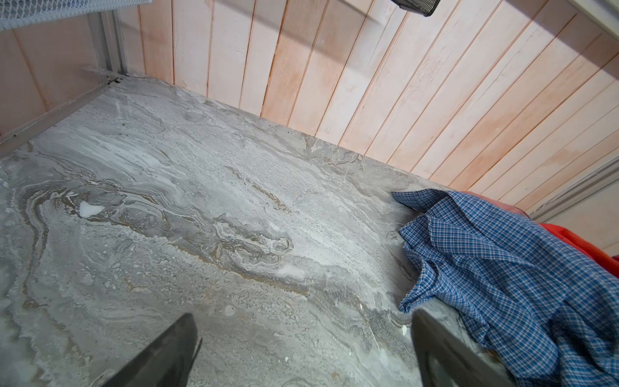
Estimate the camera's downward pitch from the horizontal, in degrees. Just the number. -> 40
